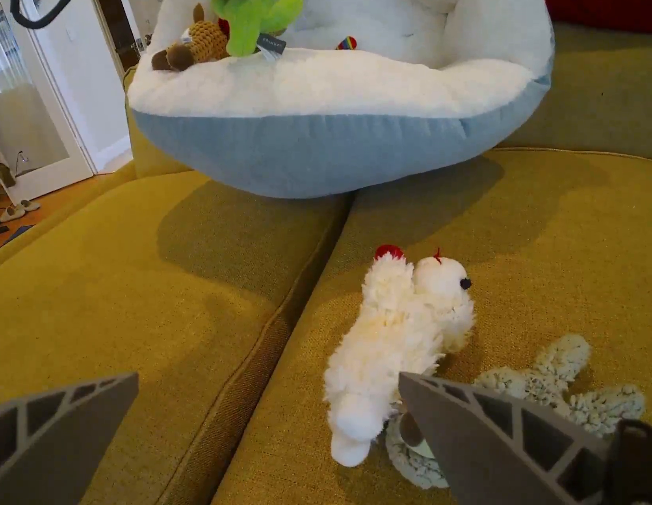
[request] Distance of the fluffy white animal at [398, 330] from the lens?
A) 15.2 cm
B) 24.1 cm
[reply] B)
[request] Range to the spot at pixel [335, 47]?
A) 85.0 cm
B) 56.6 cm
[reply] B)
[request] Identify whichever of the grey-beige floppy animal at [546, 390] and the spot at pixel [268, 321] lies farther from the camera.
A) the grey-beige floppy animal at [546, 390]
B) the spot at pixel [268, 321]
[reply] B)
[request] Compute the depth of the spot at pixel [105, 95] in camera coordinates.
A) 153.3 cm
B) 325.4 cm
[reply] B)
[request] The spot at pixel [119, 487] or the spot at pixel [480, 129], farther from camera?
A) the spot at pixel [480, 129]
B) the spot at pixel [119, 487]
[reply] A)
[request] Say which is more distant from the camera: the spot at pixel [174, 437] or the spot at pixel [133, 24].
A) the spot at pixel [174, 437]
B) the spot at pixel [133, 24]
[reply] B)
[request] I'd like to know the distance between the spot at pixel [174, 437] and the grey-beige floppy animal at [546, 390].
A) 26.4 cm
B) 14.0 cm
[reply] A)
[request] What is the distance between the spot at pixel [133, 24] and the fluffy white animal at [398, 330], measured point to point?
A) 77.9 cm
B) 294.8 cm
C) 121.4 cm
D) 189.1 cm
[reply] D)
